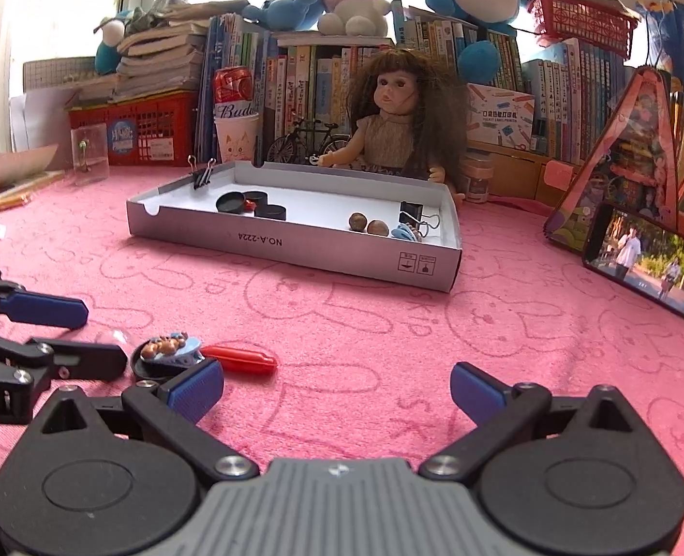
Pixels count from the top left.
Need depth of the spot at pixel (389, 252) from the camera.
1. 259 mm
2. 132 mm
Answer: 1
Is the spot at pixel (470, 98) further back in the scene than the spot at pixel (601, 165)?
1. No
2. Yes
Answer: 2
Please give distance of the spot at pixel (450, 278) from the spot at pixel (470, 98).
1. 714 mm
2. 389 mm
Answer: 2
